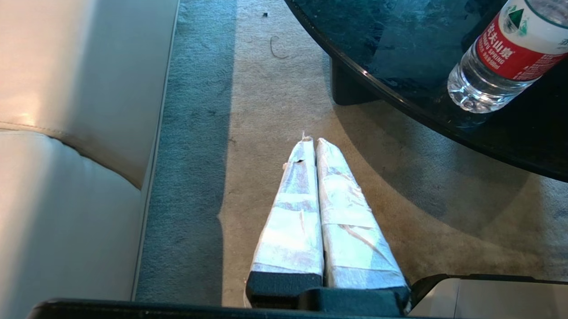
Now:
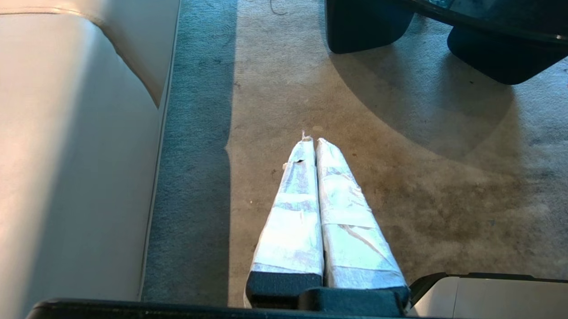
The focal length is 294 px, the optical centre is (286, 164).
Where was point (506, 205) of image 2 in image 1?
hidden
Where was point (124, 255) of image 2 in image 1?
out of view
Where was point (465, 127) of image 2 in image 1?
[481, 194]
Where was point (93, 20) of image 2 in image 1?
[51, 133]
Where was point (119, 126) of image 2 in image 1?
[86, 247]
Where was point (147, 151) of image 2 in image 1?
[125, 252]
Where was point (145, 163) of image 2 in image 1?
[122, 268]
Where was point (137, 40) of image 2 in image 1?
[112, 133]
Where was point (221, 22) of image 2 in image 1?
[217, 66]
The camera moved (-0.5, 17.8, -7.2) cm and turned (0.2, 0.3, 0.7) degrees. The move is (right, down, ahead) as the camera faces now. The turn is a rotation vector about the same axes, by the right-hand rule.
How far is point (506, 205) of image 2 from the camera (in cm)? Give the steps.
Same point in image 1: hidden, so can't triangulate
Depth ≈ 73.1 cm
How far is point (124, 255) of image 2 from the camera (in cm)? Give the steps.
Same point in image 1: out of view, so can't triangulate
Depth ≈ 45.8 cm
